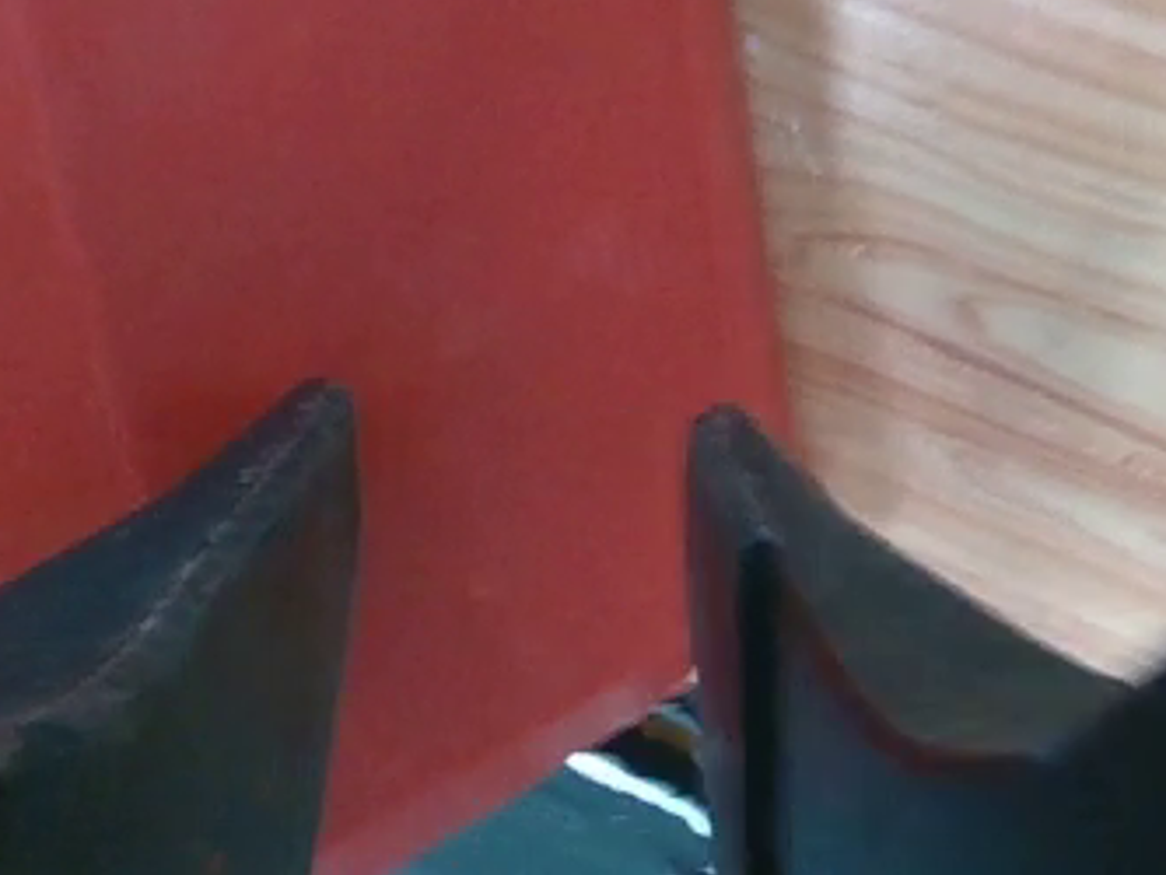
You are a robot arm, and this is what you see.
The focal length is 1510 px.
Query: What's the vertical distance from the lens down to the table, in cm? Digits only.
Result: 19.9
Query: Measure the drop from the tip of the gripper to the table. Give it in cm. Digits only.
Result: 7.4
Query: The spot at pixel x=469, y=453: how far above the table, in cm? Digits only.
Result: 6.1
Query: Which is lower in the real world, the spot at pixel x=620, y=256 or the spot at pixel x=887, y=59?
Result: spot at pixel x=887, y=59
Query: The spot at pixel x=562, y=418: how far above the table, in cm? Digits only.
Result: 4.8
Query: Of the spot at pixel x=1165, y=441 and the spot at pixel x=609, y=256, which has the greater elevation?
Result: spot at pixel x=609, y=256
